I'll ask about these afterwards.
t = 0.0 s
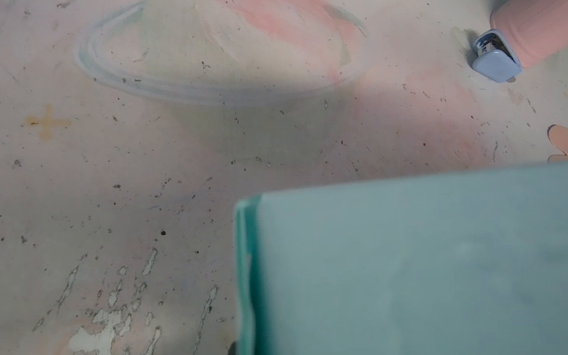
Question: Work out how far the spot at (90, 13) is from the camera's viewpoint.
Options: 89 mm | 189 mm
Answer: 189 mm

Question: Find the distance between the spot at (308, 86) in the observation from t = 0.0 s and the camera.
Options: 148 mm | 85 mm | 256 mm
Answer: 256 mm

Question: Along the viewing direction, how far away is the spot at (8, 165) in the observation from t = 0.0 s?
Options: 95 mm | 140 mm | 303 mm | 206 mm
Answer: 140 mm

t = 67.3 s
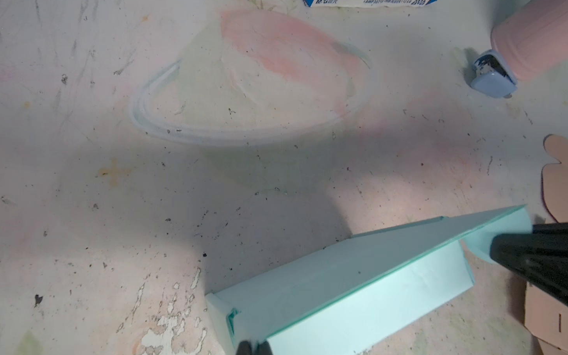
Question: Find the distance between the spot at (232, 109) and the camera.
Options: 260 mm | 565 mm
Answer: 260 mm

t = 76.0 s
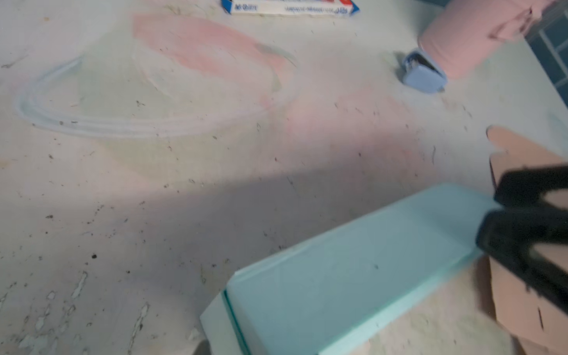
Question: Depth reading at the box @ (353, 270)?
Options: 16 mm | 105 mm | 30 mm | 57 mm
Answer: 105 mm

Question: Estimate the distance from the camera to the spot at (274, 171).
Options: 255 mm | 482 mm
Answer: 255 mm

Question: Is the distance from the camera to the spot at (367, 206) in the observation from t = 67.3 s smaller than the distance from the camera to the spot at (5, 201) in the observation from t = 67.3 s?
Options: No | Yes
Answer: No

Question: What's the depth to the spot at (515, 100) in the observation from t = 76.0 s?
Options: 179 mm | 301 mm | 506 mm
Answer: 506 mm

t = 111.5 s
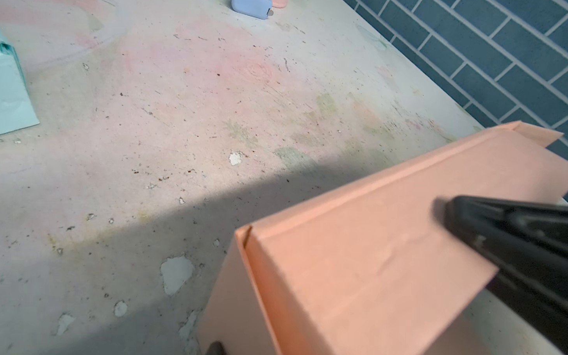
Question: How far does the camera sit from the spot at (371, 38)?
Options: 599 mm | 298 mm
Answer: 599 mm

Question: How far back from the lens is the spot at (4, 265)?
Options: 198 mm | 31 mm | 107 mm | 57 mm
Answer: 107 mm

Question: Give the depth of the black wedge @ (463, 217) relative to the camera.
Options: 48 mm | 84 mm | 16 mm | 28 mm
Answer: 84 mm

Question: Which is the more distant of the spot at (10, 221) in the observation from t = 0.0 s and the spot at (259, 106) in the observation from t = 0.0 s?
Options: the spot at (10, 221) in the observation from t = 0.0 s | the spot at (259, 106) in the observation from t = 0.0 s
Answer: the spot at (259, 106) in the observation from t = 0.0 s

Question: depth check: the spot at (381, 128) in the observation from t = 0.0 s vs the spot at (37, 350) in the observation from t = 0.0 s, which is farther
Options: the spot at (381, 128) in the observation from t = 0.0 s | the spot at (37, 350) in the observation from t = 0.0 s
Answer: the spot at (381, 128) in the observation from t = 0.0 s

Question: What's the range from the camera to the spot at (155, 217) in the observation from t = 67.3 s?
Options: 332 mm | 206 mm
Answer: 206 mm

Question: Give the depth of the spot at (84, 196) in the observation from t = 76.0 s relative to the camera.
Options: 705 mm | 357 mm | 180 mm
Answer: 180 mm

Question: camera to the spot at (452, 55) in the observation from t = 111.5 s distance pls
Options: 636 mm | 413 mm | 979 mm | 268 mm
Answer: 636 mm

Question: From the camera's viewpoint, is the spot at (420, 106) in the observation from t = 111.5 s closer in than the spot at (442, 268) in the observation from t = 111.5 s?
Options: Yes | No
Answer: No

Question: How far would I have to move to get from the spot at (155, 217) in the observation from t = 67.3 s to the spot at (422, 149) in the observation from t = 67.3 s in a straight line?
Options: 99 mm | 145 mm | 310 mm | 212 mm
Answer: 310 mm

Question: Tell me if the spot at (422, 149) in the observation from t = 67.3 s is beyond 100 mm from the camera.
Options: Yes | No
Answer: Yes

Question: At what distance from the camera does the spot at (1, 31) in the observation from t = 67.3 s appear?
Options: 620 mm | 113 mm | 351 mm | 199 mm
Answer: 199 mm

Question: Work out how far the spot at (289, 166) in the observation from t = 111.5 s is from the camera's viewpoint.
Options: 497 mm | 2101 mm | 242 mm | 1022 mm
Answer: 242 mm

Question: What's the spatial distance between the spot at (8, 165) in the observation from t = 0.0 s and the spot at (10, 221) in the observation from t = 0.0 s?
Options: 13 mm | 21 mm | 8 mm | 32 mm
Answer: 32 mm

